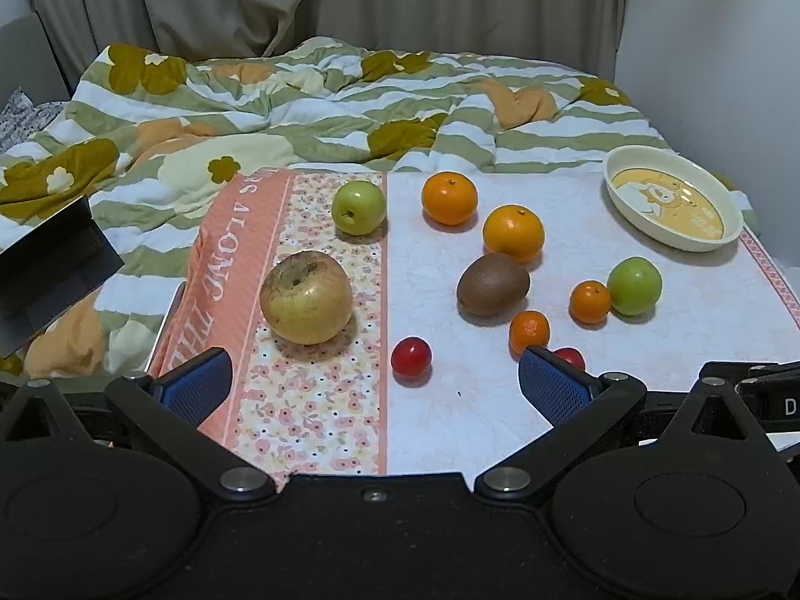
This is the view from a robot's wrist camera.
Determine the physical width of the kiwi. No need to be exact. 6 cm
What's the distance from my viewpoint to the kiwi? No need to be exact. 35 cm
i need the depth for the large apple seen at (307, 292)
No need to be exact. 32 cm
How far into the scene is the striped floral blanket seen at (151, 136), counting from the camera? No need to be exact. 92 cm
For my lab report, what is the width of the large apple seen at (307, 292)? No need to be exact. 7 cm
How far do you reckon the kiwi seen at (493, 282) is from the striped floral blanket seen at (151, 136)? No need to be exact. 89 cm
